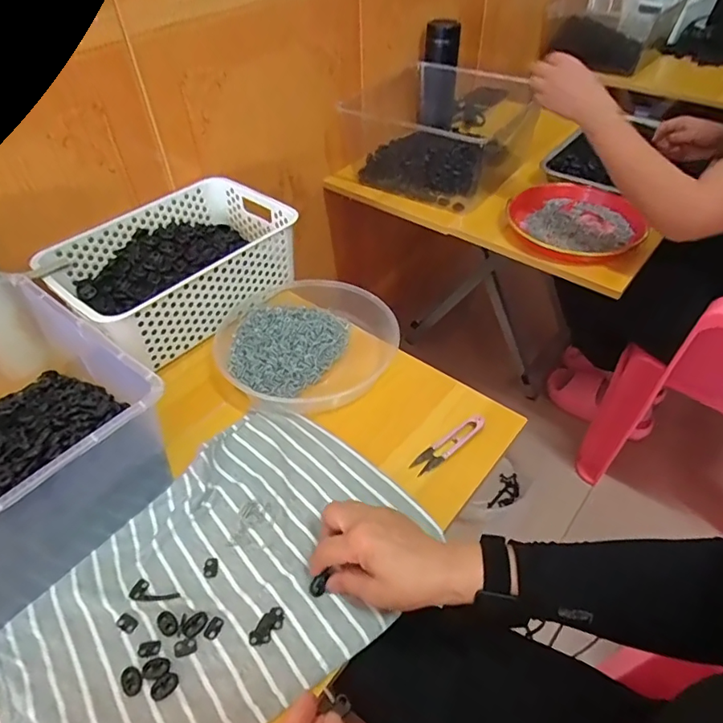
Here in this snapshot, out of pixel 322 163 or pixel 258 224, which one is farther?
pixel 322 163

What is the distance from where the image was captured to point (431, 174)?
3.278ft

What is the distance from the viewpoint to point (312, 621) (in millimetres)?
452

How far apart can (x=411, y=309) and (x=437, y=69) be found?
54.2 cm

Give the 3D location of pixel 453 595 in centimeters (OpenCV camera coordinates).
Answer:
(7.3, 18.6, 41.0)

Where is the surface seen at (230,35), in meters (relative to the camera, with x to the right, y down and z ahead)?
(-0.189, -0.468, 0.742)

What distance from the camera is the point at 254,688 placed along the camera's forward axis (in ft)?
1.37

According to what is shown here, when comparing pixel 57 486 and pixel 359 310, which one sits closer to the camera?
pixel 57 486

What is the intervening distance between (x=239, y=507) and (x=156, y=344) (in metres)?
0.24

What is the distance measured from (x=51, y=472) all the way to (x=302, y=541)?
0.23 metres

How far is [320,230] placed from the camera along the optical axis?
118.4cm

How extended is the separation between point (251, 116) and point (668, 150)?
731 millimetres

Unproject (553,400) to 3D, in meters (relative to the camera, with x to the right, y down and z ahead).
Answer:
(0.481, 0.097, 1.289)

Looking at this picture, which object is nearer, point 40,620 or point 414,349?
point 40,620

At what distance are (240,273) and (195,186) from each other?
0.22 metres

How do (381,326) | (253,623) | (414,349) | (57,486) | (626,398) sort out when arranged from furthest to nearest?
(414,349)
(626,398)
(381,326)
(57,486)
(253,623)

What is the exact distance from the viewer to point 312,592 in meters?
0.47

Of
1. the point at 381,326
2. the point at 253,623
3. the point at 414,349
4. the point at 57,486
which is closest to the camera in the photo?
the point at 253,623

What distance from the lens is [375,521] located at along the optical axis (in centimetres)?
43.9

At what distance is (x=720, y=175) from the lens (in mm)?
665

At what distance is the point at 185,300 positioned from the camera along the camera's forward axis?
2.120 feet

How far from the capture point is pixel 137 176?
74.5 centimetres

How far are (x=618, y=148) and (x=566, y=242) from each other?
0.532 feet
